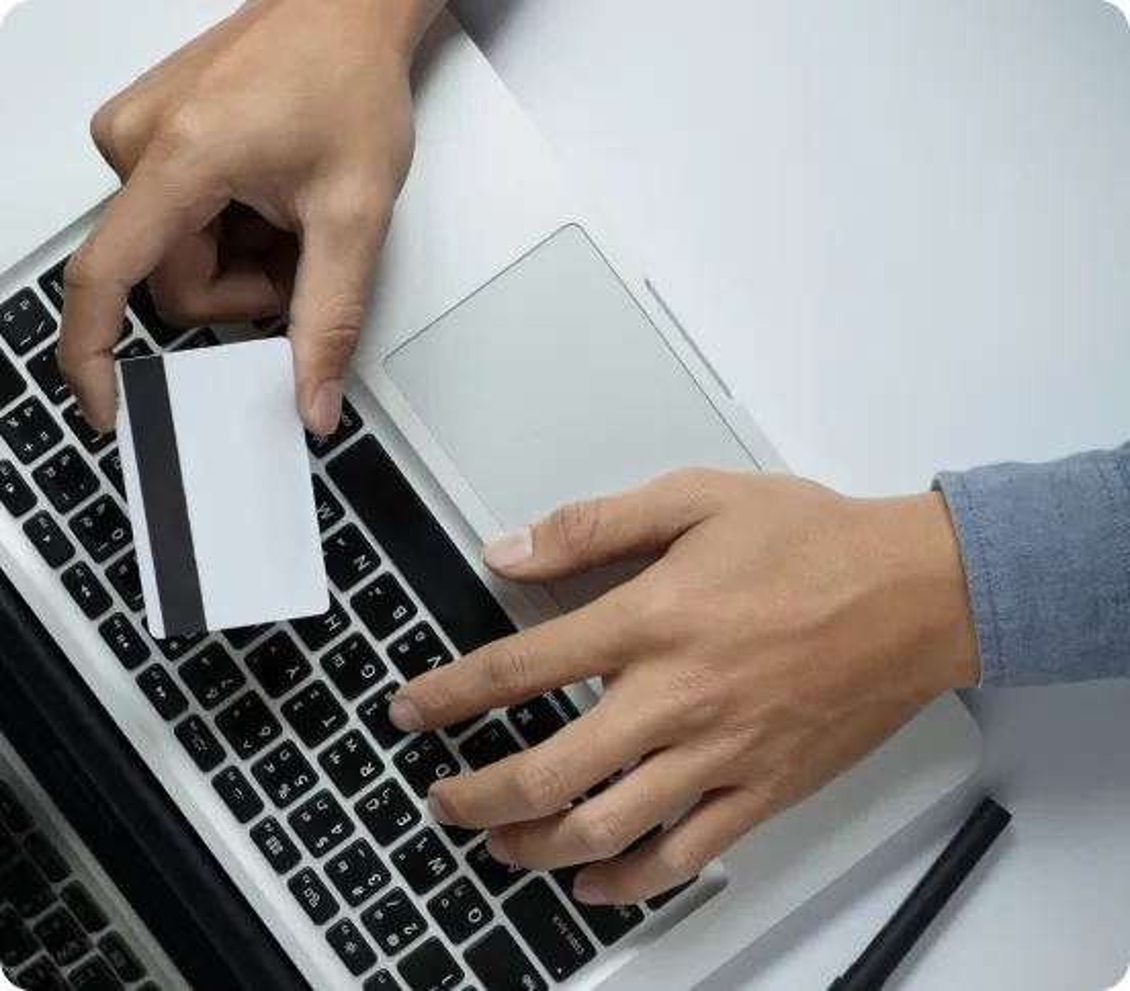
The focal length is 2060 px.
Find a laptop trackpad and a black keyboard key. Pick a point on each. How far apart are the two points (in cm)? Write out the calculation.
Laptop trackpad: pixel (557, 388), depth ~ 64.6 cm
Black keyboard key: pixel (418, 545), depth ~ 63.9 cm
Difference in the image plane ~ 6.6 cm
Depth difference = 64.6 - 63.9 = 0.7 cm
Distance = sqrt(difference in the image plane**2 + depth difference**2) = sqrt(6.6**2 + 0.7**2) = 6.6 cm
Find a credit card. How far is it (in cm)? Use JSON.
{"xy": [220, 488], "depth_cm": 61.7}
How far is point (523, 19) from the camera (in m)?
0.713
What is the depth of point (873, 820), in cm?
64.8
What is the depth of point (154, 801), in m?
0.637
